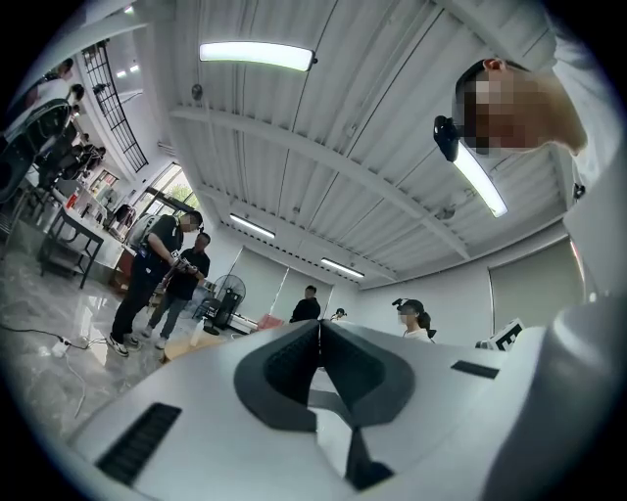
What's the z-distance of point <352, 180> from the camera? ~1.91 meters
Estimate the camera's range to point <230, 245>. ~4.50 meters
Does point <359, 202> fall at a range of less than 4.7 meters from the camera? yes
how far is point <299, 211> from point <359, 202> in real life ~1.19 meters
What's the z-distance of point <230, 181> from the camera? ~2.62 meters
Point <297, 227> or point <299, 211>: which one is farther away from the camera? point <297, 227>
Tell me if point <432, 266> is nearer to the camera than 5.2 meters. yes
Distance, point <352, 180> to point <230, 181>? ~2.39 meters
